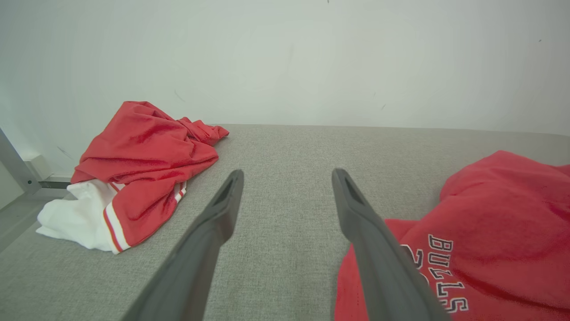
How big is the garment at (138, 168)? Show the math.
Physical span ≈ 19.4 cm
Edges: (79, 242), (179, 119)
Span in the image = √((179 − 79)² + (242 − 119)²) = 159 px
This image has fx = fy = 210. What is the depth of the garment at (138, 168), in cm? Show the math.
Distance = focal length × physical span ÷ span in the image = 210 × 19.4 ÷ 159 = 25.6 cm
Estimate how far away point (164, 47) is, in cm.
54.9
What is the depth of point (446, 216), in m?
0.185
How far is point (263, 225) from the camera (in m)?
0.230
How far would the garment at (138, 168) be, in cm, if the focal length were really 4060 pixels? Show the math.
Distance = focal length × physical span ÷ span in the image = 4060 × 19.4 ÷ 159 = 495.4 cm
